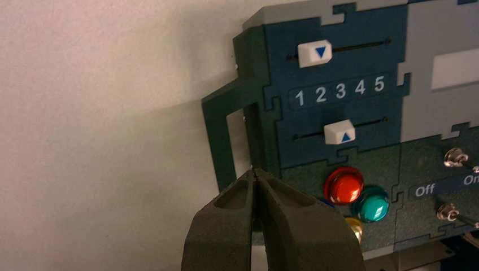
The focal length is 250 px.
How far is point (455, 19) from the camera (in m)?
0.177
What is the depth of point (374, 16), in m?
0.168
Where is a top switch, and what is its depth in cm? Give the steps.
Position in the image: (314, 52)
Endpoints: (298, 56), (331, 50)
Size in pixels = √((331 - 298)² + (56 - 50)²) = 34 px
Physical size ≈ 2.1 cm
Depth = focal length · physical size / size in pixels = 250 · 2.1 / 34 = 15.4 cm
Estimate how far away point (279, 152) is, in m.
0.186
